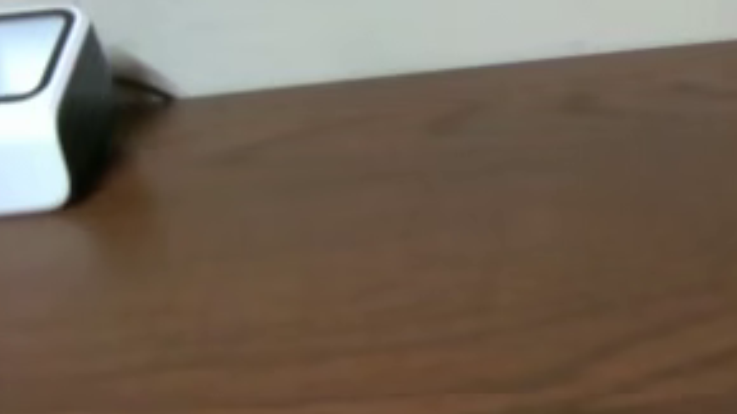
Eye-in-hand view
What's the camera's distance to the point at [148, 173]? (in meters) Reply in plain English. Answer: About 0.539 m.
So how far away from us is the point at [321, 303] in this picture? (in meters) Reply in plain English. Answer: The camera is 0.396 m from the point at [321, 303].
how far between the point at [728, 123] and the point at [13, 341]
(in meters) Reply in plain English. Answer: Best guess: 0.403 m.
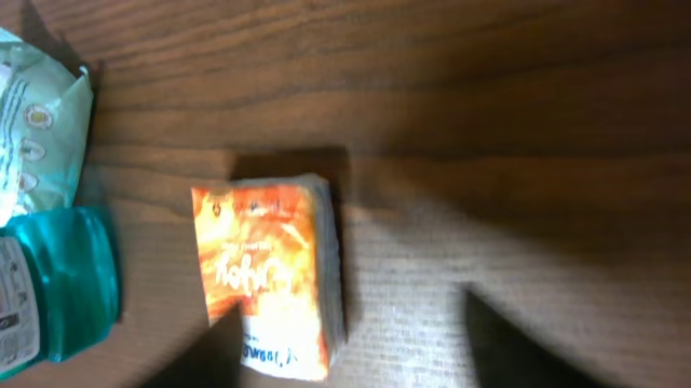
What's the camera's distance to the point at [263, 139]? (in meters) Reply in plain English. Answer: About 0.151 m.
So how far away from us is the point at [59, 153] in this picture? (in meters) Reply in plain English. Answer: The camera is 0.181 m from the point at [59, 153].
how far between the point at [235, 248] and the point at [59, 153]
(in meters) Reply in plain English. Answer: Best guess: 0.128 m.
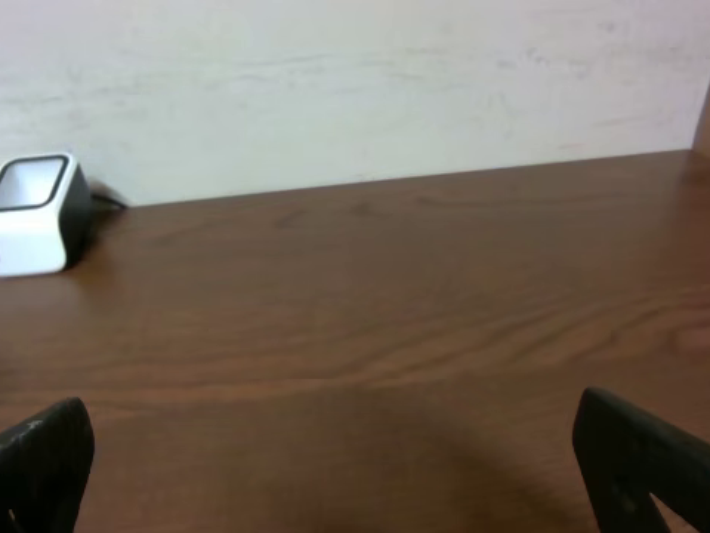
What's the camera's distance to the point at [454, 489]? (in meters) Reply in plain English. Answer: About 0.258 m.
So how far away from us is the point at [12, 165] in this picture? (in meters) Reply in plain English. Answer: The camera is 0.481 m from the point at [12, 165].
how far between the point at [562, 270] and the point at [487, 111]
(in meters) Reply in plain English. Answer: Best guess: 0.251 m.
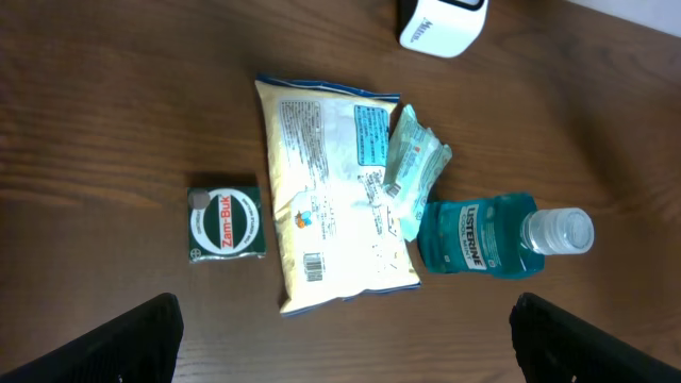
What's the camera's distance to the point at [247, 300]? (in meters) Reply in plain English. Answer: About 0.311 m.
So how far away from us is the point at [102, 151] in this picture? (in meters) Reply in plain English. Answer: The camera is 0.290 m from the point at [102, 151].
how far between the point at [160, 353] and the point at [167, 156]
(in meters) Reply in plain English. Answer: Best guess: 0.259 m.
